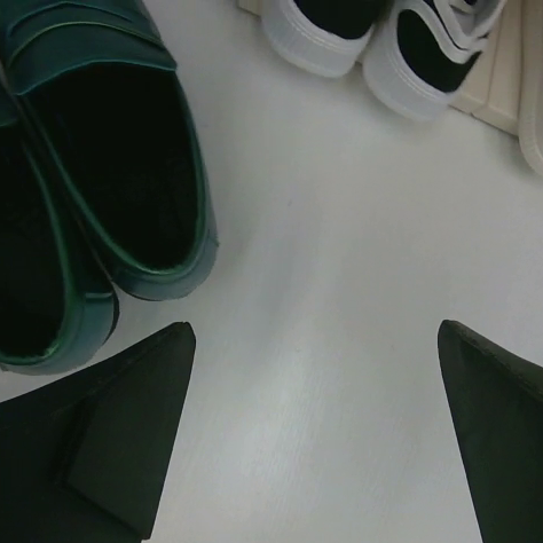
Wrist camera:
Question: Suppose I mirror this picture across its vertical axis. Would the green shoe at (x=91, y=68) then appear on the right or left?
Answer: right

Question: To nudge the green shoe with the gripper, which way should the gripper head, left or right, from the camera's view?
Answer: left

